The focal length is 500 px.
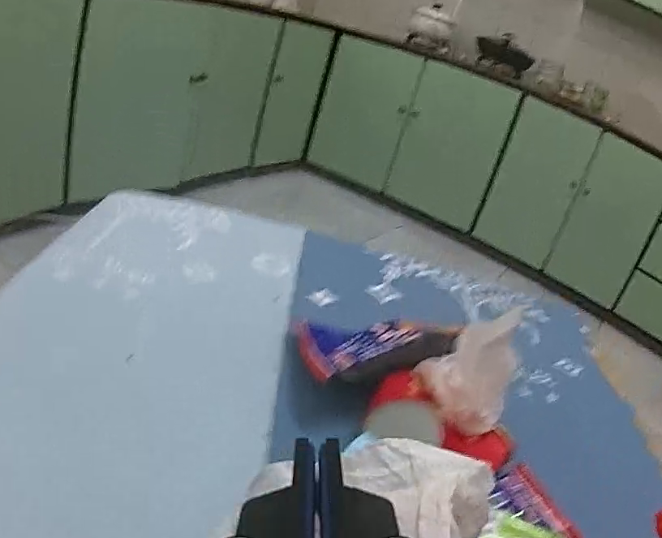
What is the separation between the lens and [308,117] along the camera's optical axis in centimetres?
238.0

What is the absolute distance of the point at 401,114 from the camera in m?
2.188

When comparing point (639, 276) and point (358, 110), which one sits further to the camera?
point (358, 110)

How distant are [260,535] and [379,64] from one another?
2333 mm

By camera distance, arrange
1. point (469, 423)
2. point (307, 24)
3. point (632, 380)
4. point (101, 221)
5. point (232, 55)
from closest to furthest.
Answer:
1. point (469, 423)
2. point (101, 221)
3. point (632, 380)
4. point (232, 55)
5. point (307, 24)

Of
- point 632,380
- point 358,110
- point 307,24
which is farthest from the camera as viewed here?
point 358,110

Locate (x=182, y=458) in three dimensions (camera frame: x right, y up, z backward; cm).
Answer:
(-7.5, -9.4, -23.0)

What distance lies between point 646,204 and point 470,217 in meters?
0.785

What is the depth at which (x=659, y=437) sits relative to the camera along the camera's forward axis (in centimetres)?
126.4

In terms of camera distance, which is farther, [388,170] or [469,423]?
[388,170]

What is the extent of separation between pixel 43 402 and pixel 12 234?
1.354 m

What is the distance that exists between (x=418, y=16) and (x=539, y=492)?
7.897ft

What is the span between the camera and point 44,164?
4.184ft

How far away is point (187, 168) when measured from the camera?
1.816 m

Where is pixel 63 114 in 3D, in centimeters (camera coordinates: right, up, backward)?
(-76.6, 47.3, -126.1)

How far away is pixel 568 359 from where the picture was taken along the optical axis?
434 millimetres

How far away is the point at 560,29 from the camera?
213.8cm

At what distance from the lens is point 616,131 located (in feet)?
5.612

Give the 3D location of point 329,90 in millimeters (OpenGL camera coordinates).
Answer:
(-2, 876, -2337)

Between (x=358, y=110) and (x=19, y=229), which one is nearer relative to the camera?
(x=19, y=229)

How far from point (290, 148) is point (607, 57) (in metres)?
1.666

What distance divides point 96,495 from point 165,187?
1686 mm

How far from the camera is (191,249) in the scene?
419mm
